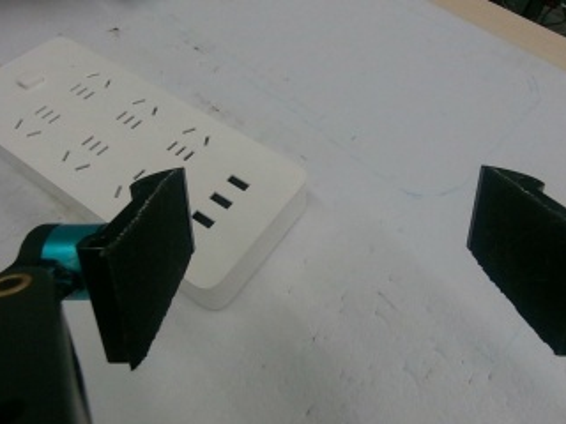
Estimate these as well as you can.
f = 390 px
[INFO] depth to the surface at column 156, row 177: 104 mm
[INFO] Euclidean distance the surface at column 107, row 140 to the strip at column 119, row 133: 8 mm
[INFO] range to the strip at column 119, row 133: 226 mm
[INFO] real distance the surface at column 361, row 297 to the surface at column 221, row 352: 77 mm
